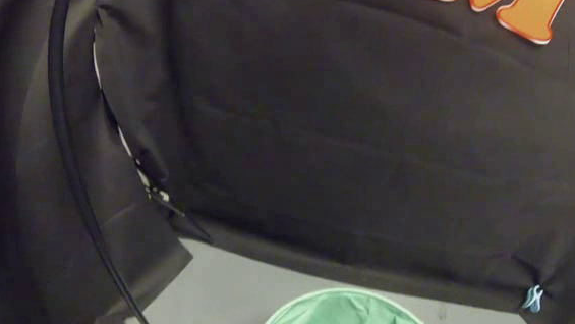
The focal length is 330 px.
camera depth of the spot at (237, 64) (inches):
27
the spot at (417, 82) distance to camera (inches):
24
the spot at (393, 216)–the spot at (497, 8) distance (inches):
26
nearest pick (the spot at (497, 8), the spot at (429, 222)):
spot at (497, 8)
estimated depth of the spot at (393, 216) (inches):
34
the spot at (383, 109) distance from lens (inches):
27
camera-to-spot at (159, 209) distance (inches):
38
